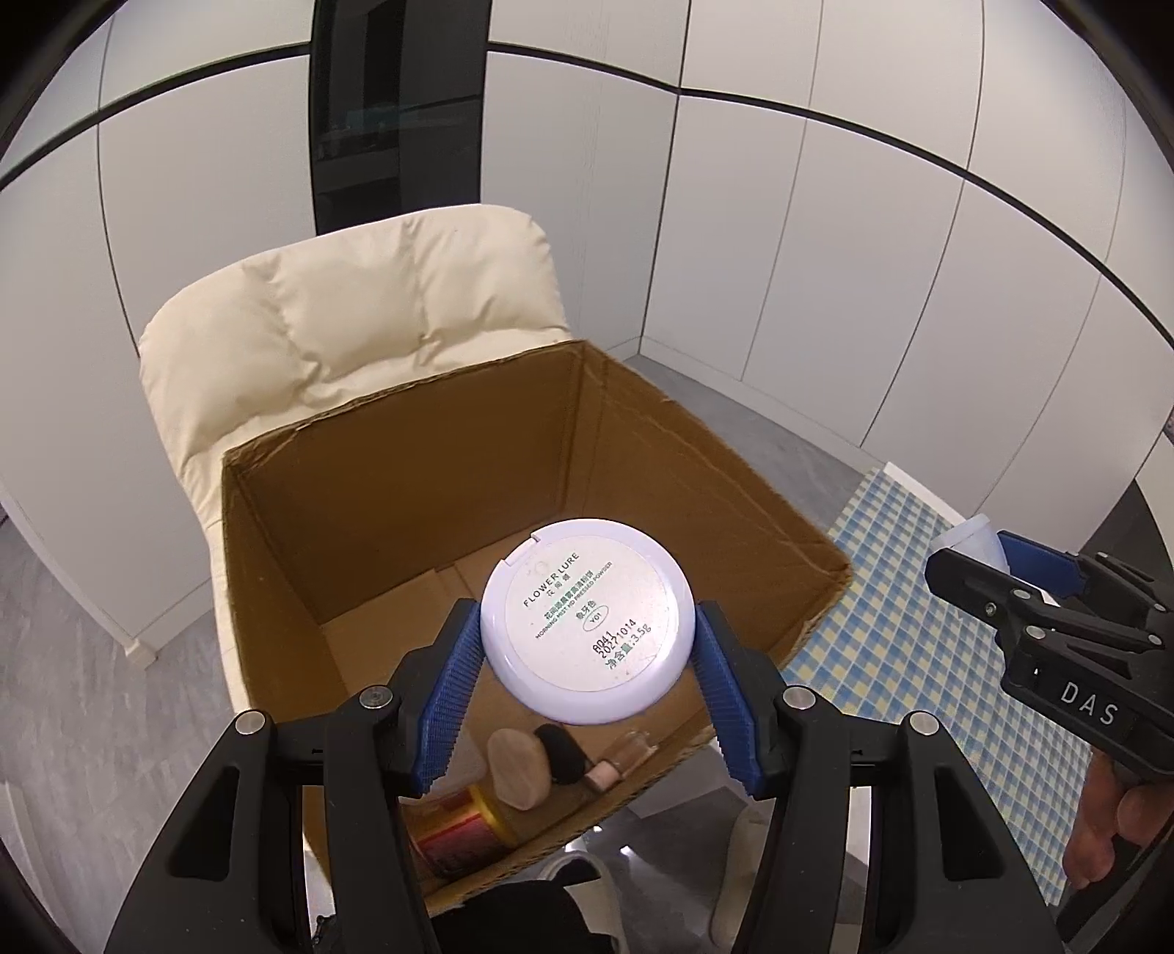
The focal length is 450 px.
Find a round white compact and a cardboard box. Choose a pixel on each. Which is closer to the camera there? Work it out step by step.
Round white compact: pixel (588, 610), depth ≈ 11.1 cm
Cardboard box: pixel (365, 514), depth ≈ 32.4 cm
Comparison: 11.1 < 32.4
Closer: round white compact
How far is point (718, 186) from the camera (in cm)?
110.7
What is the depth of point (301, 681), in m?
0.214
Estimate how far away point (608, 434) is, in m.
0.384
